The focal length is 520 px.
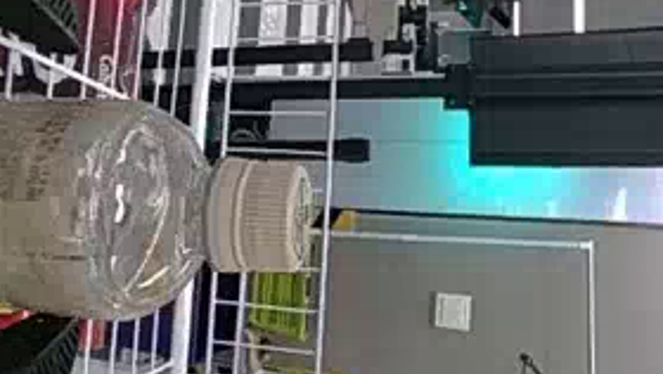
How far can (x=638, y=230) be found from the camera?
1836 millimetres

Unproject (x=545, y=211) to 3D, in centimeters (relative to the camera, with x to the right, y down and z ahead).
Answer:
(76.2, 8.8, 192.0)

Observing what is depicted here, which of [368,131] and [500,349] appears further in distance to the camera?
[368,131]

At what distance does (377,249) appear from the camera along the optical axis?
6.594 feet

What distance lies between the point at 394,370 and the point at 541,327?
53.3cm

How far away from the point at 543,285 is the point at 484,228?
0.273 meters

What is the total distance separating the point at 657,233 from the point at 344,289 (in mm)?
1086

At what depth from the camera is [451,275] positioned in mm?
1933

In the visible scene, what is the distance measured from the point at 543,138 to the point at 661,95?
0.847 feet

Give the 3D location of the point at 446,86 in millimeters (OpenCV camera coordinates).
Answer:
(269, -240, 1245)

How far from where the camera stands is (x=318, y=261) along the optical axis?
5.940ft

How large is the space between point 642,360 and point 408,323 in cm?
75.9

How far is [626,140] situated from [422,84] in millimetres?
473

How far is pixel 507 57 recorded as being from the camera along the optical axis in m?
1.270

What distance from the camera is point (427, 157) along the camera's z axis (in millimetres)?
2019

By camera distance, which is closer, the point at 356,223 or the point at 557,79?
the point at 557,79

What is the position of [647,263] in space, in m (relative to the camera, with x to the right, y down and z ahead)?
(1.050, 0.257, 1.818)

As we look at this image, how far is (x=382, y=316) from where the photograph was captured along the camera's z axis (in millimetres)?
1967

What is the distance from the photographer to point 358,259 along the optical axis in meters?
2.020

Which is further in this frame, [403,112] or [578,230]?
[403,112]

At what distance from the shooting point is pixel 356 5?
6290 millimetres
